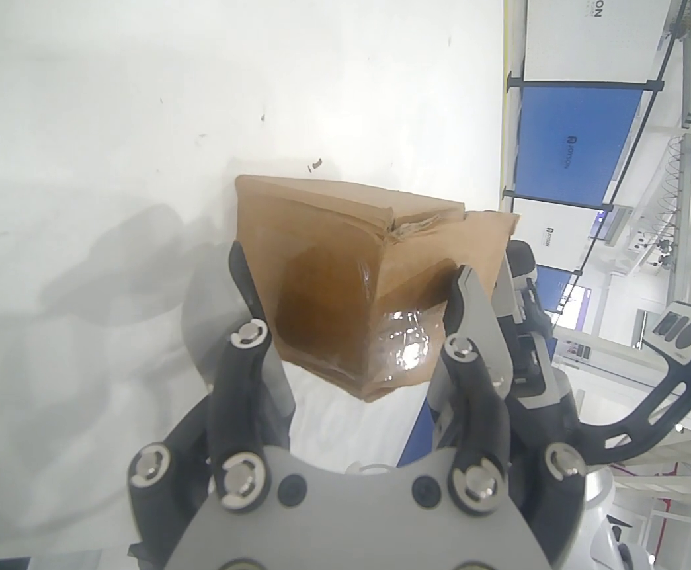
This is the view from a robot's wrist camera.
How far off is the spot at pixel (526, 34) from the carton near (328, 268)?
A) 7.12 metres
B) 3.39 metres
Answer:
B)
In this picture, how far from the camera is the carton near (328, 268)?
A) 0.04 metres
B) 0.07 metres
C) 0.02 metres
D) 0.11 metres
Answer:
D)
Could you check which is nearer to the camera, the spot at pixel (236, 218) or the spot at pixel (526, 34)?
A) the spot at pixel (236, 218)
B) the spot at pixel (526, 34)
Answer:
A)
